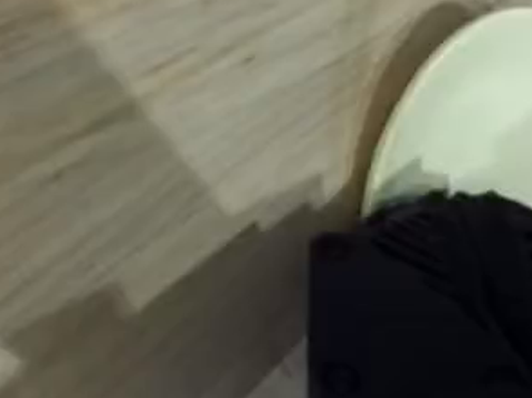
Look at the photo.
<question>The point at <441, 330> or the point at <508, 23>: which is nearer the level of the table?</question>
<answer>the point at <508, 23></answer>
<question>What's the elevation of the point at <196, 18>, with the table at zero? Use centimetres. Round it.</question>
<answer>approximately 0 cm</answer>
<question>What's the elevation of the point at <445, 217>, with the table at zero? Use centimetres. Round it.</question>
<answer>approximately 4 cm</answer>
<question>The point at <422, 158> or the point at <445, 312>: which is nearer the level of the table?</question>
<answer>the point at <422, 158></answer>
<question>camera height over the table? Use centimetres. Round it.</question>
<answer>approximately 10 cm</answer>
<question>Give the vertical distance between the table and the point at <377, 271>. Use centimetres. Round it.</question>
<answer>approximately 4 cm</answer>
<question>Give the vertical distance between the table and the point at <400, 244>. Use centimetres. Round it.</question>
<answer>approximately 4 cm</answer>
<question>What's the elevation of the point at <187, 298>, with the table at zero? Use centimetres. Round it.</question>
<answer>approximately 0 cm</answer>
